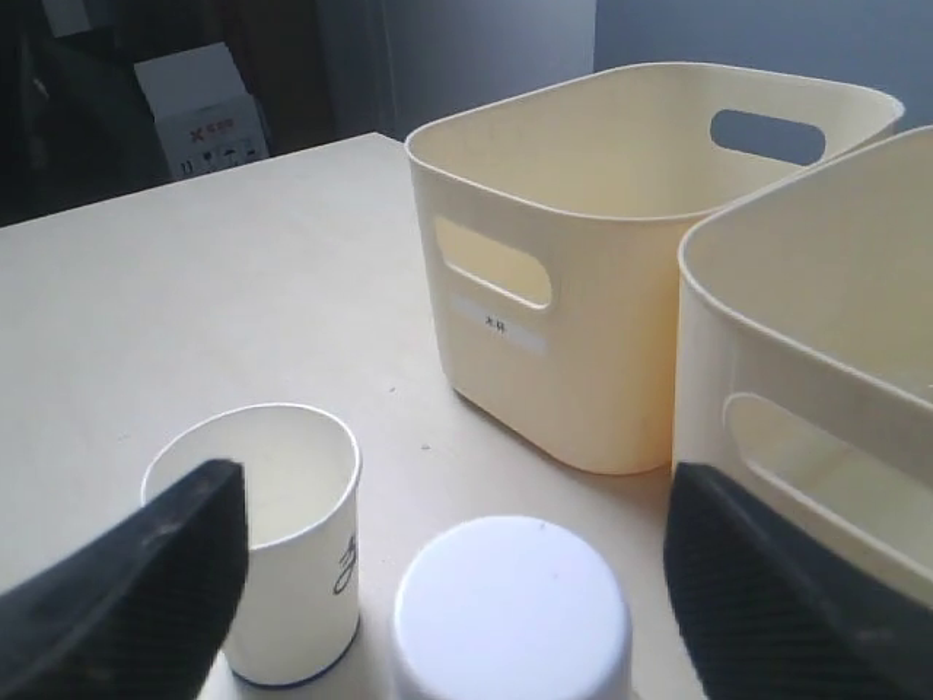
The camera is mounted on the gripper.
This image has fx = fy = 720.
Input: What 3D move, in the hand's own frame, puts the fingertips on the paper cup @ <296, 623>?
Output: left by 2.2 in / down by 4.5 in / forward by 3.9 in
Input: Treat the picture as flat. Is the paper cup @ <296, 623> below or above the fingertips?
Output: below
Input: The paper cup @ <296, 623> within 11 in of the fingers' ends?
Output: yes
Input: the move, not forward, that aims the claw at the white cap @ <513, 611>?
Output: right by 0.3 in / down by 0.5 in
